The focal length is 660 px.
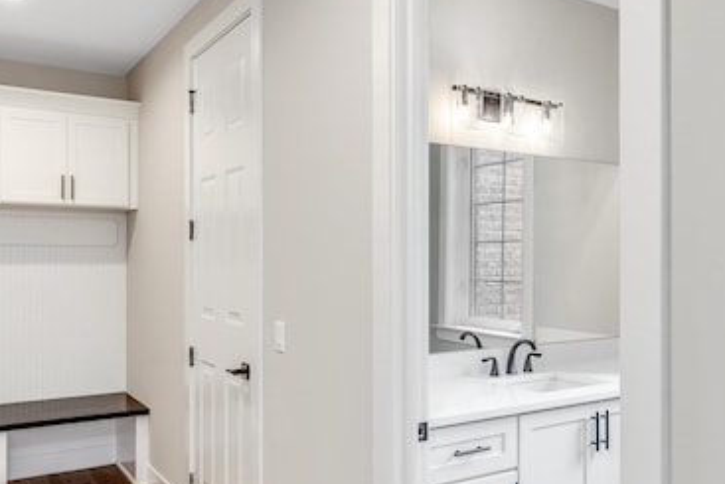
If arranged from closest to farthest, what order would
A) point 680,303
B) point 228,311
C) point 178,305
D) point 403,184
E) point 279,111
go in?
point 680,303
point 403,184
point 279,111
point 228,311
point 178,305

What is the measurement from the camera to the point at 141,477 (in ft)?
12.7

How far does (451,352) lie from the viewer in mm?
2781

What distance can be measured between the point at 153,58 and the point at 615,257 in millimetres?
2790

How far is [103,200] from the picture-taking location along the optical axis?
13.3 ft

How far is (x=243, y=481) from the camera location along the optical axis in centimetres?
264

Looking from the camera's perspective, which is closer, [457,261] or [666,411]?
[666,411]

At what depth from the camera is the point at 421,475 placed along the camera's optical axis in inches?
70.4

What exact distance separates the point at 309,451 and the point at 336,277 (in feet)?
1.99

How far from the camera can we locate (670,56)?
112cm

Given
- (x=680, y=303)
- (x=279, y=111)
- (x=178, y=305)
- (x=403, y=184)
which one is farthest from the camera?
(x=178, y=305)

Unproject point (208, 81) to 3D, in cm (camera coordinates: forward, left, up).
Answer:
(309, 71, 74)

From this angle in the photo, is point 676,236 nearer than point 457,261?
Yes

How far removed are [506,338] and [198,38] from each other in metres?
1.99

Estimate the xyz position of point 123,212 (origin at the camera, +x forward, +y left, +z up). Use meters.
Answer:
(4.38, 1.58, 0.19)

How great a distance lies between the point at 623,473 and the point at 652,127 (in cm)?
60

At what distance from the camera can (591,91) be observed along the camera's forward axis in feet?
10.8

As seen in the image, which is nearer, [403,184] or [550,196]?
[403,184]

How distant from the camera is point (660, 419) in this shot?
1.10 metres

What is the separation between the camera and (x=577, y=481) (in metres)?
2.35

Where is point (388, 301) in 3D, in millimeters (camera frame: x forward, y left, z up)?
(1795, -70, -163)

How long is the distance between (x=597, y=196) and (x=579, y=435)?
1.30 metres

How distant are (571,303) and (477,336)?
56 centimetres
